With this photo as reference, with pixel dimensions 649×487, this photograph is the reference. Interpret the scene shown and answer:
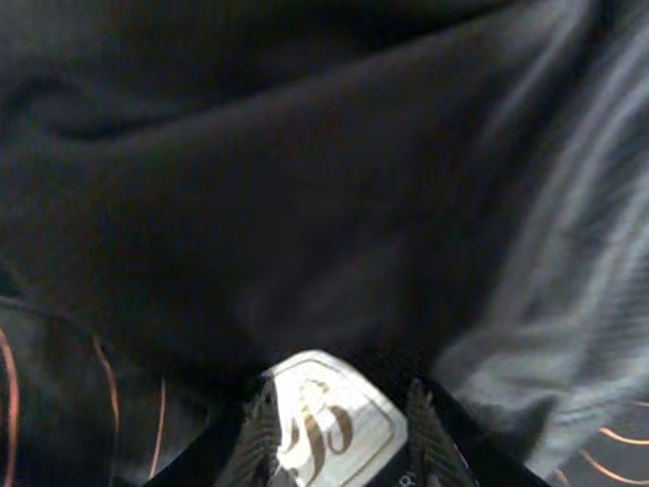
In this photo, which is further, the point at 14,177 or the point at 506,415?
the point at 506,415

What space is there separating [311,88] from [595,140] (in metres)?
0.07

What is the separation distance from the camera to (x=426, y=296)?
101mm

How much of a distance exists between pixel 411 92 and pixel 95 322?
0.258 ft

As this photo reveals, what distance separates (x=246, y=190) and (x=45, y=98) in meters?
0.04

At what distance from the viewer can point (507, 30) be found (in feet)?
0.30

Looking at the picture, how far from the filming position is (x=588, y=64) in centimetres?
9.6

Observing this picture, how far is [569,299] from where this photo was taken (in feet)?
0.34

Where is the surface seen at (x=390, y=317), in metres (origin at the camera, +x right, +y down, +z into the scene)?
(0.015, 0.017, 0.100)

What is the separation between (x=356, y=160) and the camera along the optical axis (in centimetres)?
9.1

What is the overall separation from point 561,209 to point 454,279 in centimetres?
3.0

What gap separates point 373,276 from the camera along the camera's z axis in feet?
0.32

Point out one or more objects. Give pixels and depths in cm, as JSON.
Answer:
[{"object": "white label", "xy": [329, 426], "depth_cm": 9.6}]

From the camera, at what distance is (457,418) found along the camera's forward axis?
7.0 centimetres

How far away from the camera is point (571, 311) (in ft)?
0.34

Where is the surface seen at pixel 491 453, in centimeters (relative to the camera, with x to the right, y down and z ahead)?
(2.3, 2.9, 6.0)
